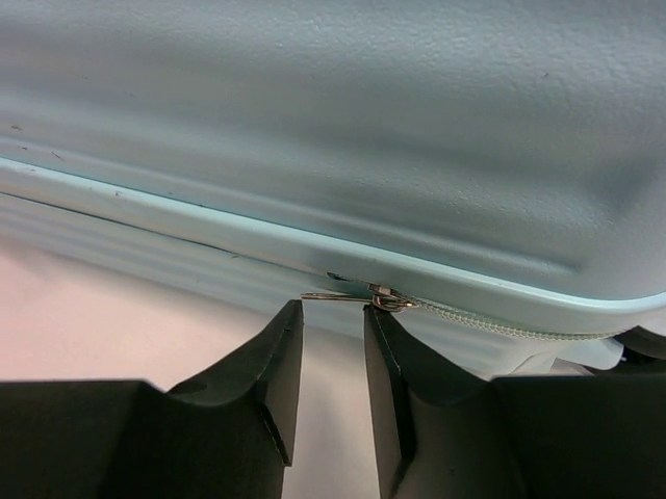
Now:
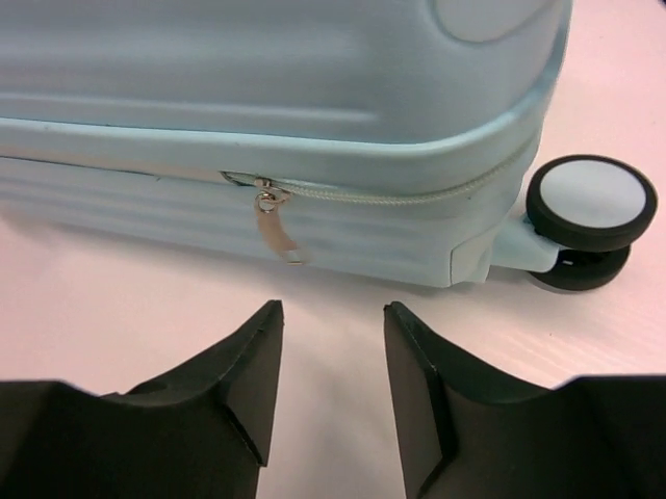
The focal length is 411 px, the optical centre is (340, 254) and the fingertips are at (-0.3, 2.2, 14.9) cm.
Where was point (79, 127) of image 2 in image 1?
[159, 200]
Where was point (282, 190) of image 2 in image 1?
[402, 299]
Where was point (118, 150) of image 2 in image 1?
[199, 228]
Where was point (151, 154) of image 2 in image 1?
[244, 241]
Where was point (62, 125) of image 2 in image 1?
[136, 194]
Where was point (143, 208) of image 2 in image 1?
[189, 270]
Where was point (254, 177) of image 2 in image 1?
[373, 285]
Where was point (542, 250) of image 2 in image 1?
[610, 352]
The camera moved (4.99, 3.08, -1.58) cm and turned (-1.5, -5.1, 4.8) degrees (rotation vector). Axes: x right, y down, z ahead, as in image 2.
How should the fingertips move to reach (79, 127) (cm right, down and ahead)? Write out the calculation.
Same point in image 1: (159, 200)
Lens distortion: small
Corrected for the turn = (159, 200) rotated by (1.5, 5.1, -4.8) degrees = (196, 204)
Disparity in x = 196 - 79 = 117 px
Pixels from centre = 196 - 340 = -144 px
Depth = (focal length * move right - pixels from centre * move ahead) / disparity = (411 * 4.99 - (-144) * (-1.58)) / 117 = (2050.89 - 227.52) / 117 = 1823.37 / 117 = 15.6 cm
Right of the camera ~ -10.1 cm
Down from the camera ~ -4.9 cm
Offset = (right, down, depth) - fingertips = (-10.1, -4.9, 15.6) - (-0.3, 2.2, 14.9) = (-9.8, -7.1, 0.7) cm
If I closed now, would that point be between the fingertips? no
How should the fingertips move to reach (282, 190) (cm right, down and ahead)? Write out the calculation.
Same point in image 1: (402, 299)
Lens distortion: small
Corrected for the turn = (402, 299) rotated by (1.5, 5.1, -4.8) degrees = (443, 282)
Disparity in x = 443 - 282 = 161 px
Pixels from centre = 443 - 340 = 103 px
Depth = (focal length * move right - pixels from centre * move ahead) / disparity = (411 * 4.99 - 103 * (-1.58)) / 161 = (2050.89 - (-162.74)) / 161 = 2213.63 / 161 = 13.7 cm
Right of the camera = (x - centre x) * depth / focal length = (282 - 340) * 13.7 / 411 = -1.9 cm
Down from the camera = (y - centre y) * depth / focal length = (190 - 254) * 13.7 / 411 = -2.1 cm
Offset = (right, down, depth) - fingertips = (-1.9, -2.1, 13.7) - (-0.3, 2.2, 14.9) = (-1.6, -4.3, -1.2) cm
If I closed now, would that point be between the fingertips? no
